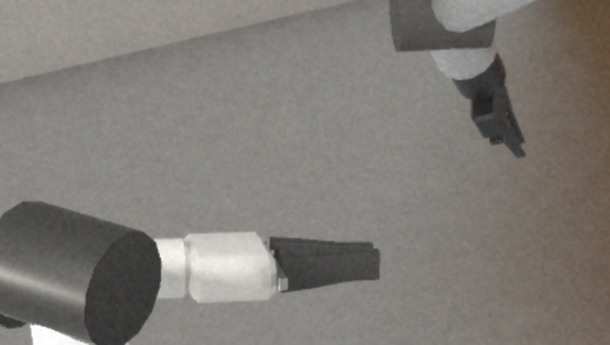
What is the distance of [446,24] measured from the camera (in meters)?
1.051

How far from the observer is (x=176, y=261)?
885 mm

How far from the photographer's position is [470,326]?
2.734 meters

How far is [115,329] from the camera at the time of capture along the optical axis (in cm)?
60.6

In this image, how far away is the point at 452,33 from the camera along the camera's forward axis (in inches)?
41.79

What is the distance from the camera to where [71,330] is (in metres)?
0.594

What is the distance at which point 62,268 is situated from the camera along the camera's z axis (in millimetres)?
588

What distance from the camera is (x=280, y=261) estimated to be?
89.6 cm
